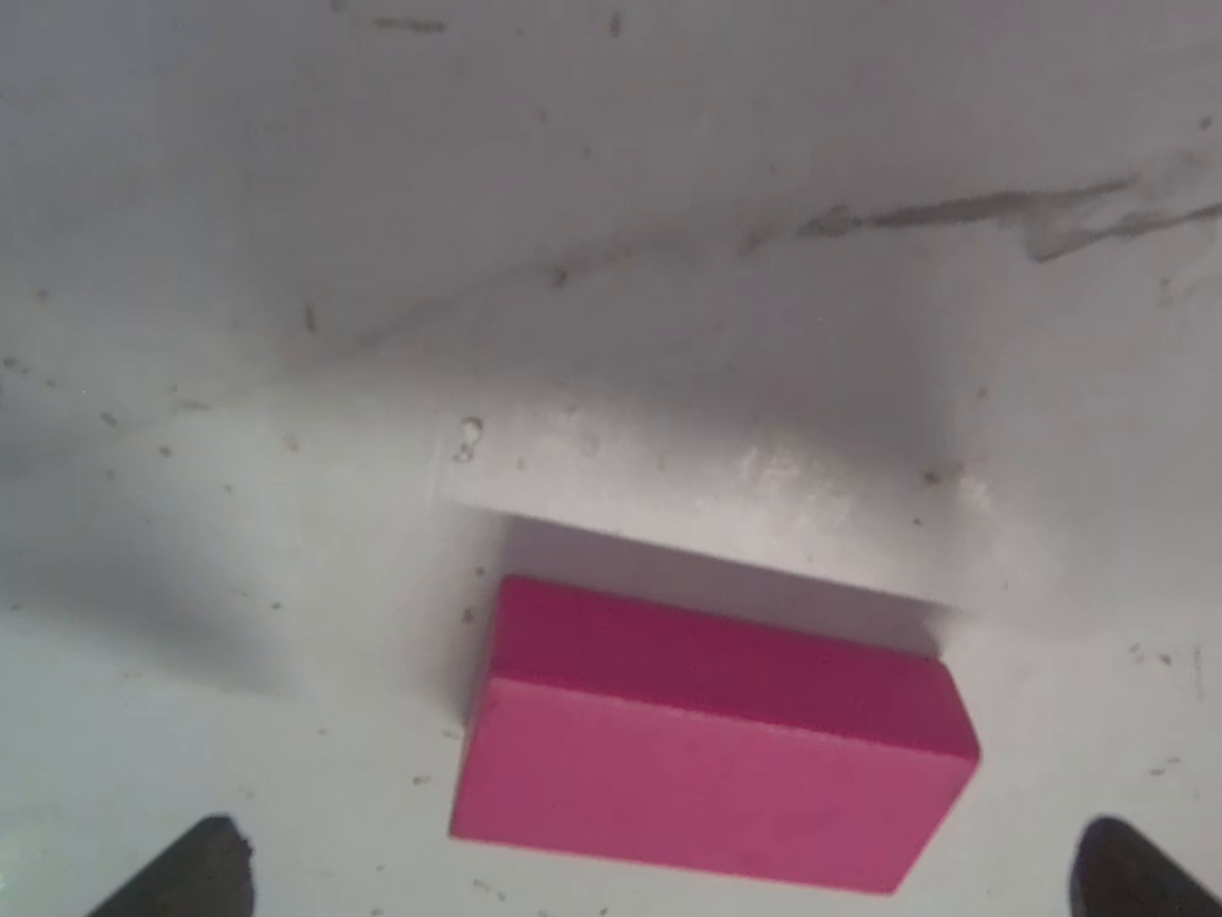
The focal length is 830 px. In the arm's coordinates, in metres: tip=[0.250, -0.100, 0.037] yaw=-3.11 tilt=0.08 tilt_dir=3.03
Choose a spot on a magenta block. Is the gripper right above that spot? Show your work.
Magenta block: pixel (701, 756)
Spot straight below the gripper: (669, 814)
Error right in the image ~ 0.003 m
Error up in the image ~ 0.010 m
Image right, in the arm's axes = (cos(yaw), sin(yaw)) = (cos(-3.11), sin(-3.11)) = (-1.000, -0.032)
Image up, in the arm's axes = (-sin(yaw), cos(yaw)) = (0.032, -1.000)
Move = error right * image right + error up * image up = 0.003 * (-1.000, -0.032) + 0.010 * (0.032, -1.000) = (-0.003, -0.010) m
Target = tip + move = (0.250, -0.100) + (-0.003, -0.010) = (0.247, -0.110) m
Length of the move = sqrt((-0.003)**2 + (-0.010)**2) = 0.010 m
Lined up (within 0.02 m)? 0.010 < 0.02, so yes
